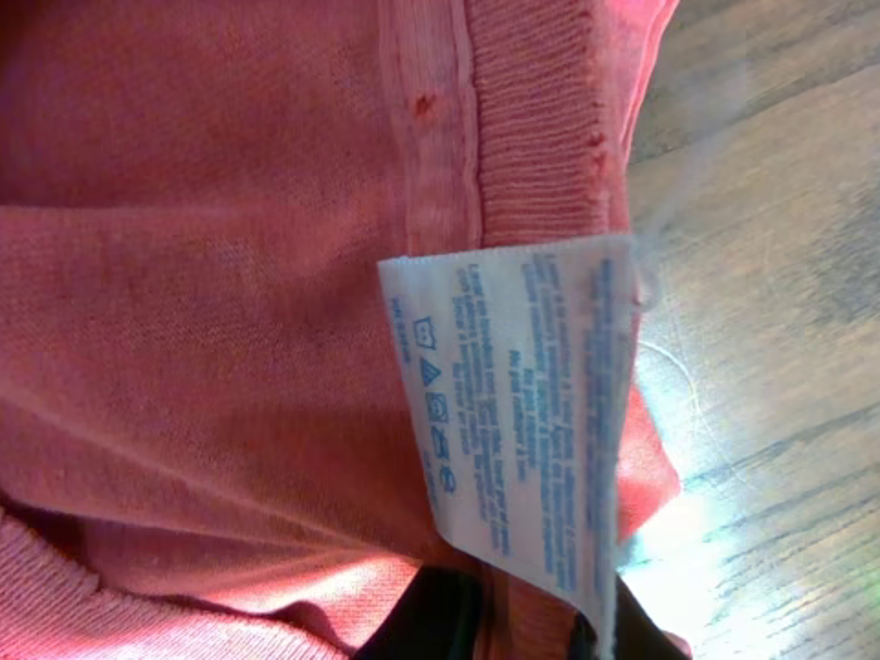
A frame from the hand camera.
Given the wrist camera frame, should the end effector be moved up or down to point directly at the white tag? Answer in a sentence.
It has to go up to point at the white tag.

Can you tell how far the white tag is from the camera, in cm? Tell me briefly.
Somewhere near 6.7 cm.

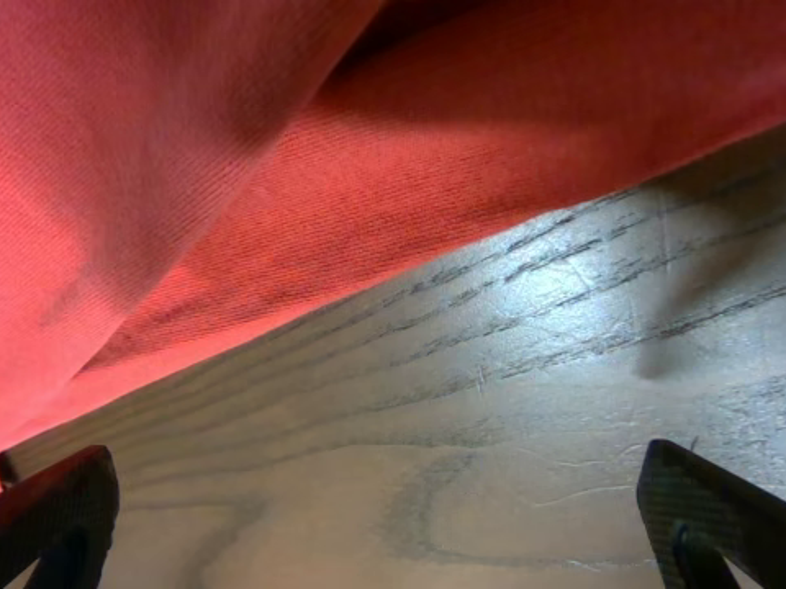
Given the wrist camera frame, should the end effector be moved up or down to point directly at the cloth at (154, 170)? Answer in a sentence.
It has to go up to point at the cloth.

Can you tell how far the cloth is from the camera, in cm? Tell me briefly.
Somewhere near 9.7 cm.

